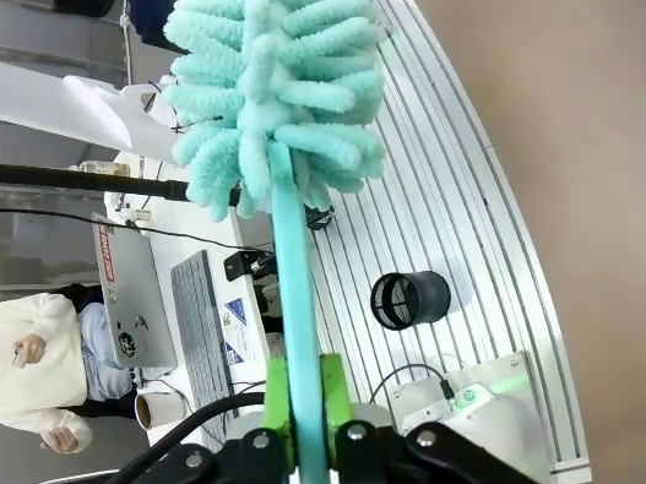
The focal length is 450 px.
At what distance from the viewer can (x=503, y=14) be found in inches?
18.43

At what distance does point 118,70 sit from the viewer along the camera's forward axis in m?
3.004

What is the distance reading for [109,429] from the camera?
2044 millimetres

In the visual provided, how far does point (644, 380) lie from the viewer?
1.094ft

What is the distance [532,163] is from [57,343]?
1.658 m

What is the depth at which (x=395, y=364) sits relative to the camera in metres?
0.697

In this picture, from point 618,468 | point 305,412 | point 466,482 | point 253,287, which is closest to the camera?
point 466,482

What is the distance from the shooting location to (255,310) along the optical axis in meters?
0.826

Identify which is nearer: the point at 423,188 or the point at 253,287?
the point at 423,188

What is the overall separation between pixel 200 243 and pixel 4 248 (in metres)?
2.157

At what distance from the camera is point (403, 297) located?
2.166ft

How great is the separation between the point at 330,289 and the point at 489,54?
0.478 metres

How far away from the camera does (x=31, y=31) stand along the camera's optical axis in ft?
8.554

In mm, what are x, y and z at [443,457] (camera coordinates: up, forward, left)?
(-49, 93, -29)

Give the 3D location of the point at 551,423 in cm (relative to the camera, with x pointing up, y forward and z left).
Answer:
(-24.2, 52.2, -31.6)

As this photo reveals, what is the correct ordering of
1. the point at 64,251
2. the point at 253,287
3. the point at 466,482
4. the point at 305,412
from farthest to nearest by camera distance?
the point at 64,251 → the point at 253,287 → the point at 305,412 → the point at 466,482

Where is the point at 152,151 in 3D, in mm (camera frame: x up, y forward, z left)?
(180, 820, 331)

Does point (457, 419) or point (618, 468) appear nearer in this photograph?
point (618, 468)

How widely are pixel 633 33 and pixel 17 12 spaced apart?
12.373 feet

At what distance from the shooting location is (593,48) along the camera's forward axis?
0.385 m

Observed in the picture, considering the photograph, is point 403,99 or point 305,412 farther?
point 403,99

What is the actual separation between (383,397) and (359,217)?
0.996ft

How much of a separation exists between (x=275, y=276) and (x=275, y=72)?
756 mm
